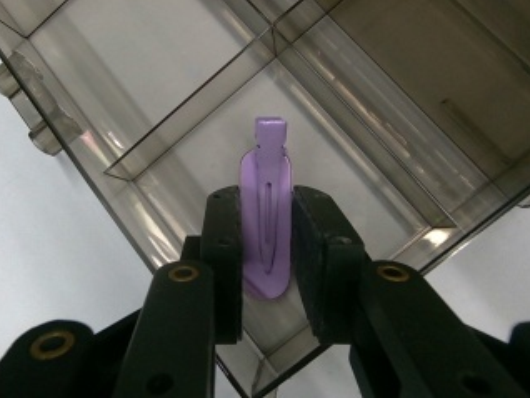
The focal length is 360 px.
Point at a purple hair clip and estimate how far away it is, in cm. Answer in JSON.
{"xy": [265, 165], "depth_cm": 8.9}
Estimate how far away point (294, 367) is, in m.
0.083
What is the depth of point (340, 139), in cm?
11.3
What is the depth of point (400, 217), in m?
0.108
